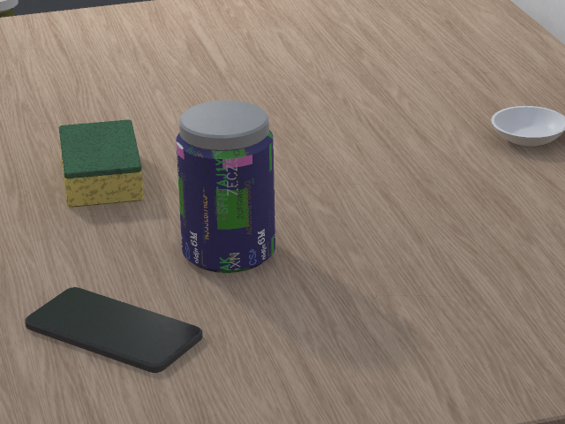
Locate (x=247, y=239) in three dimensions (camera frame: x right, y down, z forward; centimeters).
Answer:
(-3.1, 2.4, 138.0)

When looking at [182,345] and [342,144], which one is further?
[342,144]

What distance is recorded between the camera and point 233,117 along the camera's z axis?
4.485ft

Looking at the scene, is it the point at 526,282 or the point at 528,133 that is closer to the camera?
the point at 526,282

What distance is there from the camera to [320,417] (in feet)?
3.932

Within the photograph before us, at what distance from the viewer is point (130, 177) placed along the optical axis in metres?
1.509

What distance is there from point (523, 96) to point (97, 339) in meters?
0.652

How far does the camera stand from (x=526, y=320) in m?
1.318

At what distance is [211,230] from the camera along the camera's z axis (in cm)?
137.3

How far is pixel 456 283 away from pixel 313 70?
1.657ft

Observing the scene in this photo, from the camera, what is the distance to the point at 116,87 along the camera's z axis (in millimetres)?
1773

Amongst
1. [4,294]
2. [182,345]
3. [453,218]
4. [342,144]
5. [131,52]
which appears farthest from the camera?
[131,52]

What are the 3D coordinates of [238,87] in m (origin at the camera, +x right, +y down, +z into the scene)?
(-0.049, -0.141, 1.770)

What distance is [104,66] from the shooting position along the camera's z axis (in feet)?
6.004

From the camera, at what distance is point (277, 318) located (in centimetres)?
132.7

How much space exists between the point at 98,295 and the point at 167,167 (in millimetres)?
270

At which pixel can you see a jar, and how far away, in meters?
[226,185], 1.350 meters

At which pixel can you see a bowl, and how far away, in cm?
(529, 124), 165.4 cm

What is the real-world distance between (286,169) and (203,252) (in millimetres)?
222
